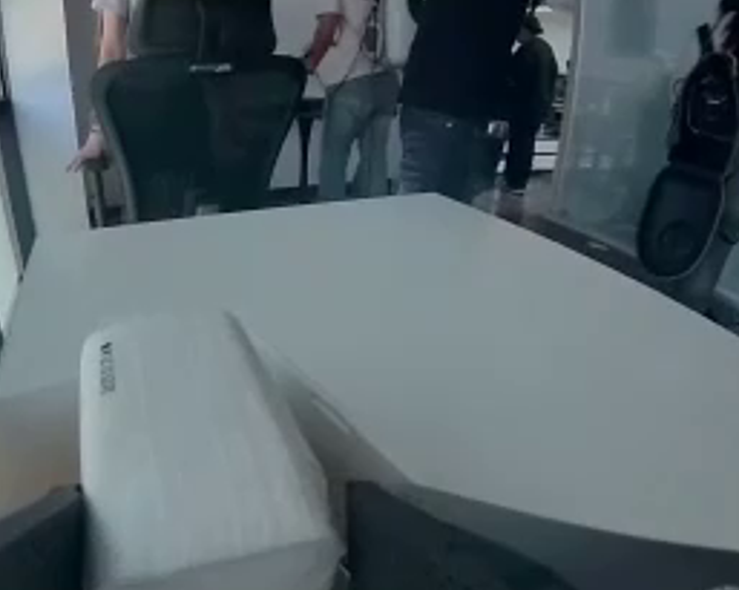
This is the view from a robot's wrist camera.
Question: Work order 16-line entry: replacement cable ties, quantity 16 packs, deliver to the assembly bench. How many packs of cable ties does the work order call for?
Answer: 16 packs

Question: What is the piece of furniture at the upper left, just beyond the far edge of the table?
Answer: A dark office chair

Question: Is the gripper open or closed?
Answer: Open, around a white item

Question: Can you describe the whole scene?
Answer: A pale, wrapped-looking item with dark lettering sits between the dark gripper fingers, in front of a large white table. Beyond the table there is a dark office chair, and several people are standing around the room. A dark backpack can be seen at the right, near a glass panel.

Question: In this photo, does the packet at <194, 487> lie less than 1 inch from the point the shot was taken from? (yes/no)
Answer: No

